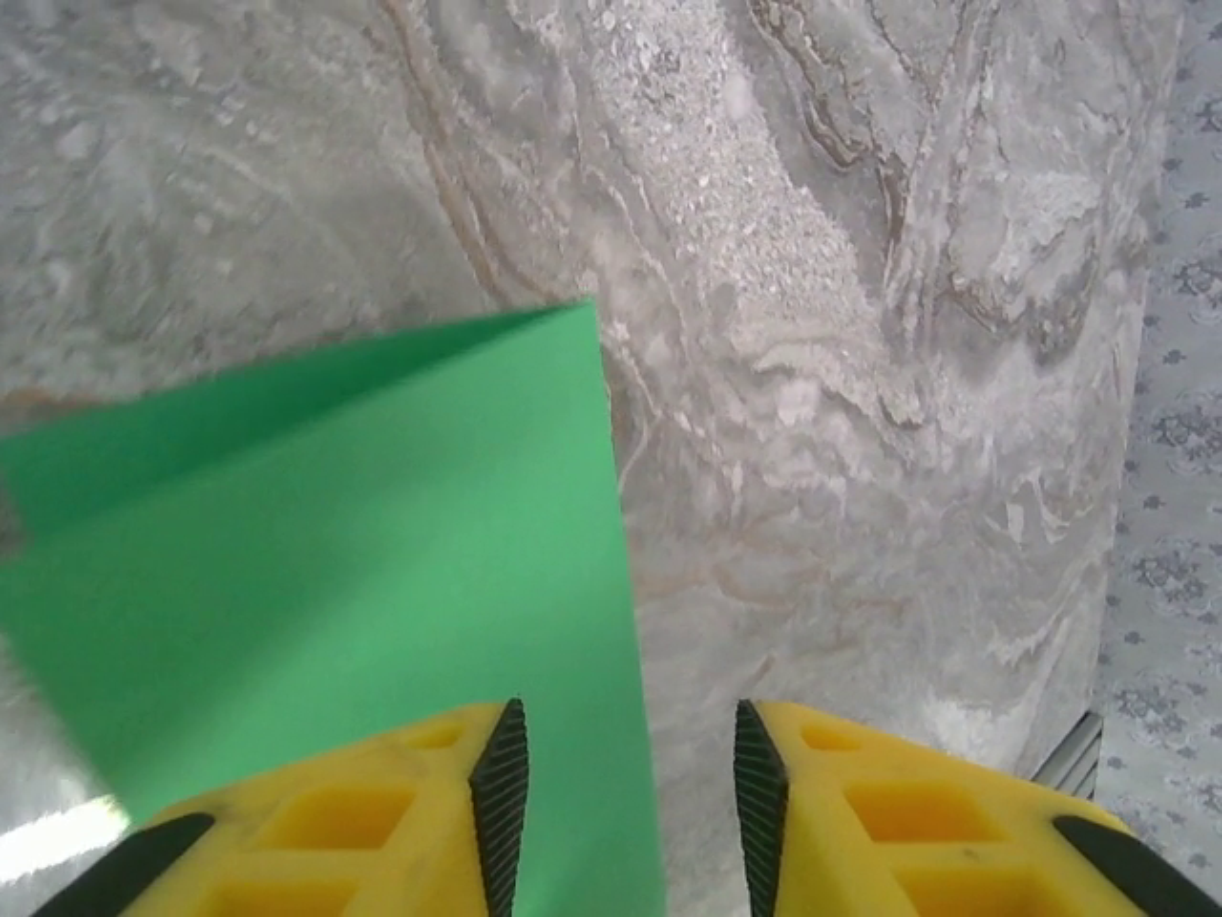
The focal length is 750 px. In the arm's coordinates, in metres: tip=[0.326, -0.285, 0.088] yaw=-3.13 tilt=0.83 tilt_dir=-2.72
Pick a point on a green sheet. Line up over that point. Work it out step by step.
Green sheet: pixel (291, 558)
Where the gripper would land: (374, 607)
Offset right in the picture: about -0.015 m
Offset up in the picture: about 0.013 m
Picture right, in the arm's axes = (cos(yaw), sin(yaw)) = (cos(-3.13), sin(-3.13)) = (-1.000, -0.012)
Picture up, in the arm's axes = (-sin(yaw), cos(yaw)) = (0.012, -1.000)
Move = offset right * picture right + offset up * picture up = -0.015 * (-1.000, -0.012) + 0.013 * (0.012, -1.000) = (0.015, -0.013) m
Target = tip + move = (0.326, -0.285) + (0.015, -0.013) = (0.341, -0.298) m
Distance to move = sqrt(0.015^2 + (-0.013)^2) = 0.01985 m
Lined up to begin with (within 0.02 m)? 0.01985 < 0.02, so yes
